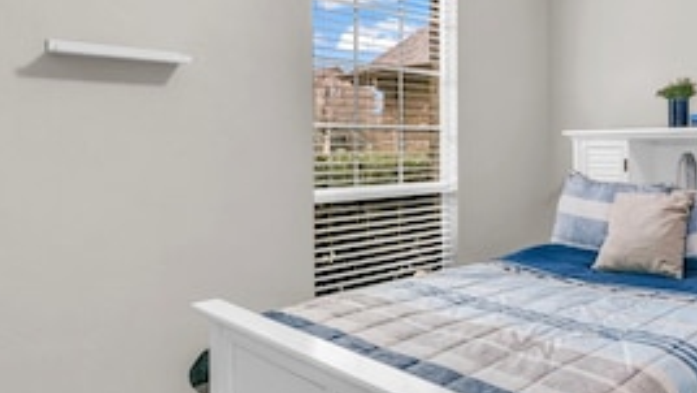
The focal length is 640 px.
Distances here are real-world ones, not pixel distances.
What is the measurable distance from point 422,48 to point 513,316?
1905 mm

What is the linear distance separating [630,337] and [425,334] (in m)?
0.59

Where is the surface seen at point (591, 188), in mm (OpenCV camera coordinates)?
(1195, -35, 2958)

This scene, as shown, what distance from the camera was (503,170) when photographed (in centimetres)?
374

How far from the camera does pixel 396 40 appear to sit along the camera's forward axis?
11.1 feet

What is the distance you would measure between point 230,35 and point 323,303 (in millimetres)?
1232

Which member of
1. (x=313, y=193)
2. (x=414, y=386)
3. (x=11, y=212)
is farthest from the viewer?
(x=313, y=193)

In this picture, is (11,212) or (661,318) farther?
(11,212)

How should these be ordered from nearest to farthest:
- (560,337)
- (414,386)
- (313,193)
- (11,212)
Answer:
(414,386) → (560,337) → (11,212) → (313,193)

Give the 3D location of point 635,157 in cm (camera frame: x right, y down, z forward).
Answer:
(154, -21, 317)

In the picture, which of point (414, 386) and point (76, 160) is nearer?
point (414, 386)

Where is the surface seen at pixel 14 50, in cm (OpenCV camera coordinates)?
(-101, -48, 246)

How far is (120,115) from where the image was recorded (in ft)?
8.68

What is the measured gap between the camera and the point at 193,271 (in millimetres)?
2825

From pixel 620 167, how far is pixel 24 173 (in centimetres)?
255

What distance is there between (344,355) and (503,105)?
2430 mm

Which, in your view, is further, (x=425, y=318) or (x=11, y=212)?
(x=11, y=212)

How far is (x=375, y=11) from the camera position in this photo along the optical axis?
10.8 feet

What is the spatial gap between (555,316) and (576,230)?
1074mm

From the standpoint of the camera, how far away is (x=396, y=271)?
345 centimetres

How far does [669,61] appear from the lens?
316 cm

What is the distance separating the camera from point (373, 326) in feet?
6.53

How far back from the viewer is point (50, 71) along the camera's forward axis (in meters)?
2.52
